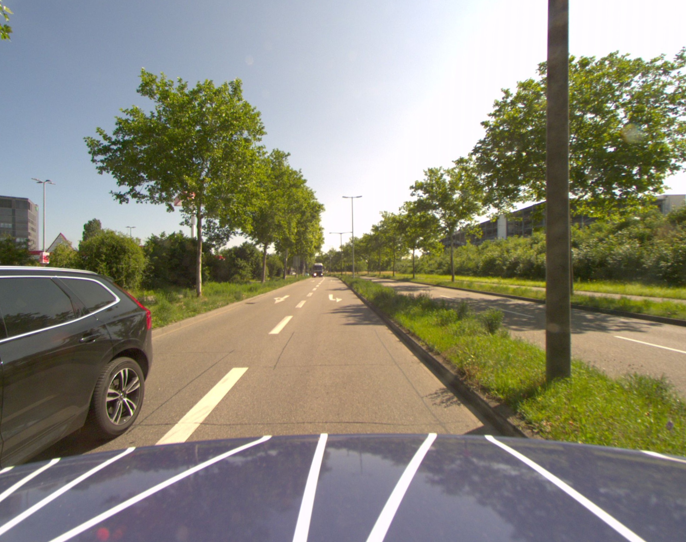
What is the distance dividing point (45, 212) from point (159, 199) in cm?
3200

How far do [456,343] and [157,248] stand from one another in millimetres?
24842

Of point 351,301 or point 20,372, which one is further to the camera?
point 351,301

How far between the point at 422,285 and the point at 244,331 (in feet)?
86.1

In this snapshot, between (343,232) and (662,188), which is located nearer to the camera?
(662,188)

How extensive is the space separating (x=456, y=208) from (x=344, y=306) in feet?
65.0

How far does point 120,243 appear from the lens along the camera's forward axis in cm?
1850

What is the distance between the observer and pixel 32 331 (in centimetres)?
264

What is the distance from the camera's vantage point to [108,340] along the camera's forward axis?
295cm

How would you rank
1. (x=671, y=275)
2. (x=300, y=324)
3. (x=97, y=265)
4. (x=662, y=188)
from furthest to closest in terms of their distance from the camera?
(x=671, y=275), (x=97, y=265), (x=662, y=188), (x=300, y=324)

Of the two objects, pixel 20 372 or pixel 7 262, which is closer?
pixel 20 372

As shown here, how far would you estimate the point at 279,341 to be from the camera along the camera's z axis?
7669 mm

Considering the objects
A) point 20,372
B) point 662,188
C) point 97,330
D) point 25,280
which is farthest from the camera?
point 662,188

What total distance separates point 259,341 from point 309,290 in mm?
17942

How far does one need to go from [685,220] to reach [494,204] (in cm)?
1861

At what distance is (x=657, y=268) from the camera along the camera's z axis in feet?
77.2

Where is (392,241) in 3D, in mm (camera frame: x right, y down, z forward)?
(9260, -5616, 62032)

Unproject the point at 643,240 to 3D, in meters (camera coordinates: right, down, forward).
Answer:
(24.49, -2.44, 27.88)

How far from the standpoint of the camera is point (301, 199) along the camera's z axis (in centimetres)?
2827

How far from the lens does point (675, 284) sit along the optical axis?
71.8 feet

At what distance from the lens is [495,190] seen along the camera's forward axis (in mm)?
18074

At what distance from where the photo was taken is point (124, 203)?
44.4 ft

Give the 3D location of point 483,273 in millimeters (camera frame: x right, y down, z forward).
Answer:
(20261, 470, 47917)
